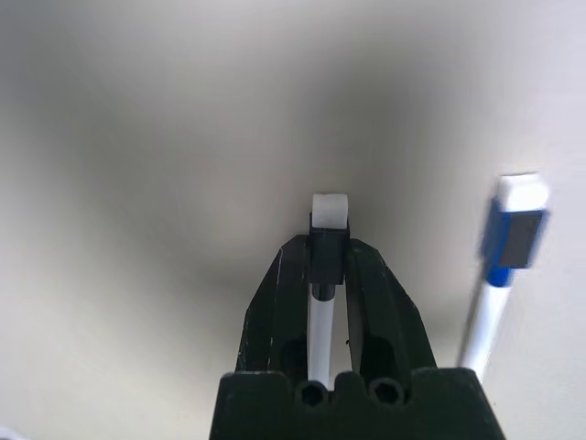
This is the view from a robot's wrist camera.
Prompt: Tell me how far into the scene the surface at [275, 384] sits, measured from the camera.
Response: approximately 6.2 cm

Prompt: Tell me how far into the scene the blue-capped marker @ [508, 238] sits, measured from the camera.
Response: approximately 12.8 cm

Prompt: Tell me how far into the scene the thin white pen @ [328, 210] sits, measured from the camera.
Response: approximately 12.3 cm

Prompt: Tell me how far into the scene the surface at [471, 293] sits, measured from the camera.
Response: approximately 14.8 cm

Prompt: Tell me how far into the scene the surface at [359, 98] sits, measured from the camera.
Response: approximately 10.6 cm

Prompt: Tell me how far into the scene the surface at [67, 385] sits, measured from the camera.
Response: approximately 21.1 cm

